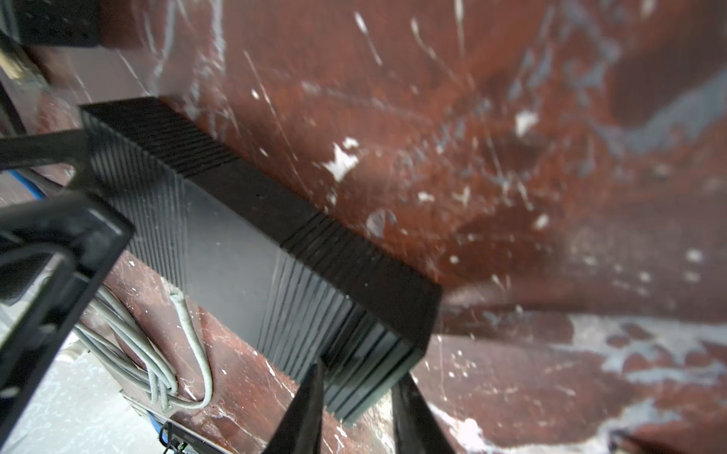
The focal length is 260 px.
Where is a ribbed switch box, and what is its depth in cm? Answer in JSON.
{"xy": [299, 284], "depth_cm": 8.0}
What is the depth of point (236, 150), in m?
0.104
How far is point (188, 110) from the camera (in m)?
0.106
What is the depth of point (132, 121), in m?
0.093
